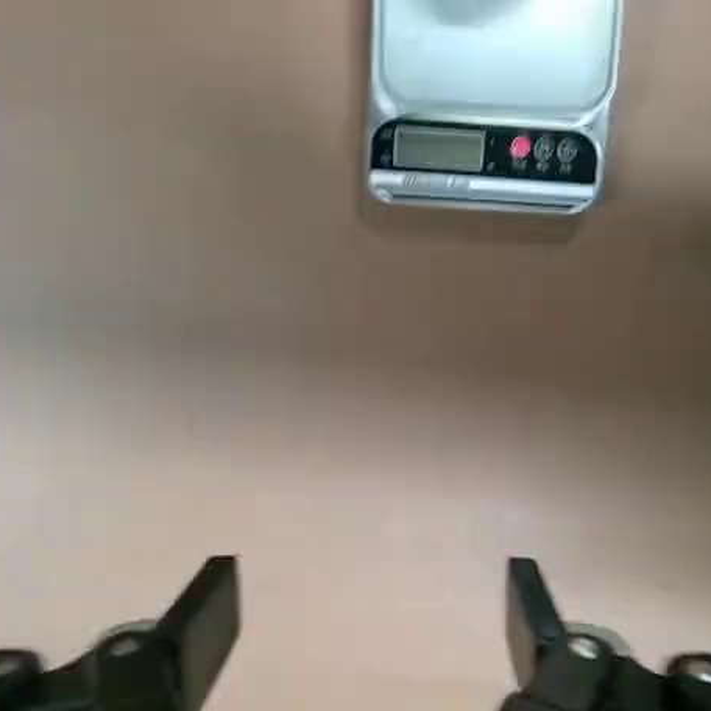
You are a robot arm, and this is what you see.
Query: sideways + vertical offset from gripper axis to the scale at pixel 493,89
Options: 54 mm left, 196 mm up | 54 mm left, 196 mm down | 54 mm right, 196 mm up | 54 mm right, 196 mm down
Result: 54 mm right, 196 mm up
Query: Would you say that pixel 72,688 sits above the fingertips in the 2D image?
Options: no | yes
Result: no
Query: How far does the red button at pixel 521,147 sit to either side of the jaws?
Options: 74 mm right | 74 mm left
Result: 74 mm right
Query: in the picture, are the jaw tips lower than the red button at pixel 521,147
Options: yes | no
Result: yes
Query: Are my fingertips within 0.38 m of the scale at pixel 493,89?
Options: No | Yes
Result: Yes
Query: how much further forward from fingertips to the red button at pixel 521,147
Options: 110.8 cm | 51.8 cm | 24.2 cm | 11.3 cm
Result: 24.2 cm
